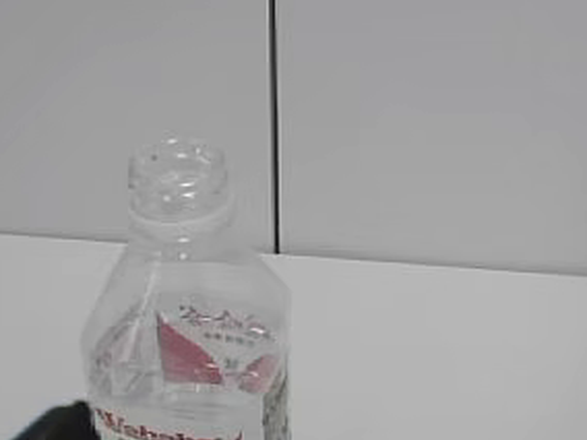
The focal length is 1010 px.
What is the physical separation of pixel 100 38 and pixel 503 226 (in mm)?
262

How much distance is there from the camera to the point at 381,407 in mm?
520

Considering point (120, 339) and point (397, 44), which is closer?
point (120, 339)

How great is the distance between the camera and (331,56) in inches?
22.58

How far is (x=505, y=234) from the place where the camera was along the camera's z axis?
619mm

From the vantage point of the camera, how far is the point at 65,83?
60.5 cm

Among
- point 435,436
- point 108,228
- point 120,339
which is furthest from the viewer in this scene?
point 108,228

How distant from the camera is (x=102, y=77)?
600 millimetres

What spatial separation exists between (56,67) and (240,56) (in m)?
0.108

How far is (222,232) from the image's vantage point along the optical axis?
30.1 cm

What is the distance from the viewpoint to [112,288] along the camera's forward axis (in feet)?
1.023

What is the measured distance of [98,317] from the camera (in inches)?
12.33

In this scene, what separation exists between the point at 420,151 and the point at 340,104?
0.183ft

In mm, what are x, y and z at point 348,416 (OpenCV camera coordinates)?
(28, 100, 514)

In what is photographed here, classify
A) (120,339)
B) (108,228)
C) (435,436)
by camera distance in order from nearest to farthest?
(120,339) → (435,436) → (108,228)

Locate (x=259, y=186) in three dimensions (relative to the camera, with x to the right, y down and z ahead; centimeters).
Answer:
(-2.1, -2.0, 62.4)

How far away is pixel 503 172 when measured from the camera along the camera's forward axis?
59.7 centimetres

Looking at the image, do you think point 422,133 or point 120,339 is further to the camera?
point 422,133

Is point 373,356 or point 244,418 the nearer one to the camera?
point 244,418

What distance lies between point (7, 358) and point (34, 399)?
38mm

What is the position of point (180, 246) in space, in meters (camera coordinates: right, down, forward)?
(-0.032, 0.008, 0.295)

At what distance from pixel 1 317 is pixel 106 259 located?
7.5 centimetres

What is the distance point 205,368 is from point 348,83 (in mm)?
307
